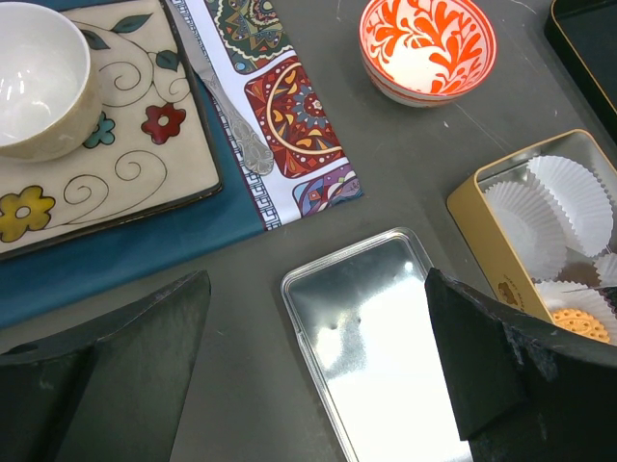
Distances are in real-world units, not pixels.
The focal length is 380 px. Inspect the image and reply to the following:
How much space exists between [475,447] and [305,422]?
0.627 feet

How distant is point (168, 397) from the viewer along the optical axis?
0.110m

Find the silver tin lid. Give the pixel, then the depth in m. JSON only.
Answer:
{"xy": [386, 346], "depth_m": 0.287}

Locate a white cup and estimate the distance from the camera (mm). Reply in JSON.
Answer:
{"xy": [34, 77], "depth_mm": 300}

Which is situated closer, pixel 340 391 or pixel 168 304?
pixel 168 304

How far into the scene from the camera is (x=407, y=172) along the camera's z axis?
1.092 feet

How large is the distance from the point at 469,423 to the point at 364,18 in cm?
30.5

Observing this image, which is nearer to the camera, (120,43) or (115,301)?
(115,301)

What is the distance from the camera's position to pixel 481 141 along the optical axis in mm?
347

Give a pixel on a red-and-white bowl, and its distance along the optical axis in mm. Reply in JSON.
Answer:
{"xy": [428, 46], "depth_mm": 349}

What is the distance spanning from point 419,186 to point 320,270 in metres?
0.117

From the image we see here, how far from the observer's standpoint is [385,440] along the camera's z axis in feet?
0.881

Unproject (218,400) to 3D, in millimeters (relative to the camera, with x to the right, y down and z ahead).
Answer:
(-68, 122, 270)

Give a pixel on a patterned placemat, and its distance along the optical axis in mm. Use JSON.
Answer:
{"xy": [299, 125], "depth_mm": 331}

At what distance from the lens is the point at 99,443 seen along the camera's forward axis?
0.078 meters

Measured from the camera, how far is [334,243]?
310mm

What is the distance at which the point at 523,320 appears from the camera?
0.094 m

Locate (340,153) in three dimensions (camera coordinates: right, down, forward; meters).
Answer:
(0.024, -0.067, 0.325)

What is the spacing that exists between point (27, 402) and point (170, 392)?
0.058 meters

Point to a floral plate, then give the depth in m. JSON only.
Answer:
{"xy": [116, 164], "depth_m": 0.304}

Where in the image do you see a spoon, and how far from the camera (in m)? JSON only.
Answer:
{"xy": [247, 142], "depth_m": 0.326}

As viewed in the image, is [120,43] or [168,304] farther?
[120,43]

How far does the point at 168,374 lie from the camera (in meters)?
0.110
